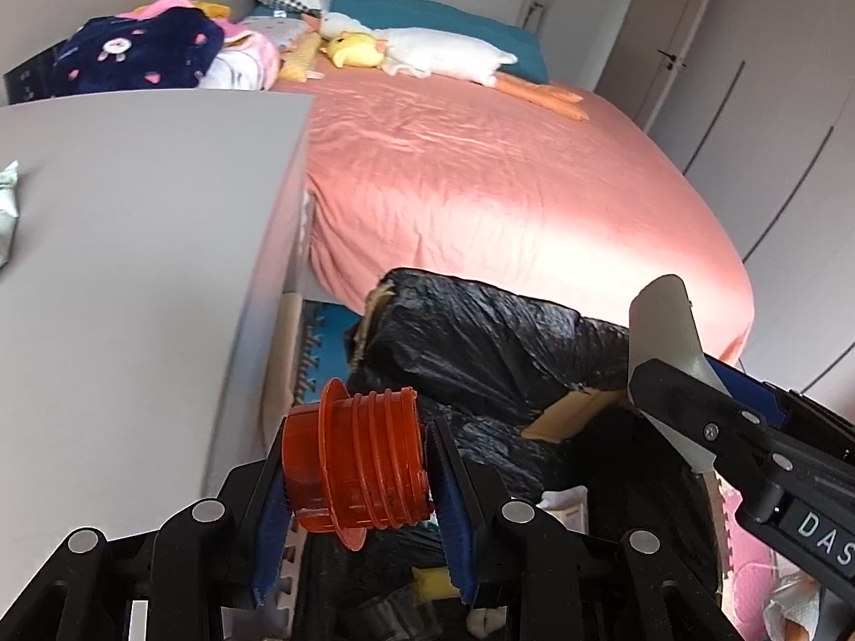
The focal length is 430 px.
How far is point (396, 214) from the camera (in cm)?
85.8
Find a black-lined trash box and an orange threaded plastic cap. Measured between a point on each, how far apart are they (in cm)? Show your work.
Black-lined trash box: pixel (502, 340), depth ~ 40.0 cm
Orange threaded plastic cap: pixel (354, 464), depth ~ 9.6 cm
Difference in the image plane ~ 13.8 cm
Depth difference = 40.0 - 9.6 = 30.4 cm
Straight-line distance = sqrt(difference in the image plane**2 + depth difference**2) = sqrt(13.8**2 + 30.4**2) = 33.4 cm
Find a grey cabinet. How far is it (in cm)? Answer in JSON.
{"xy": [90, 312], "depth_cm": 20.1}
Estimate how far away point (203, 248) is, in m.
0.243
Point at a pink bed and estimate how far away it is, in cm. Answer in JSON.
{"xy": [502, 196], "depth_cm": 89.3}
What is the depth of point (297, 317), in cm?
62.7
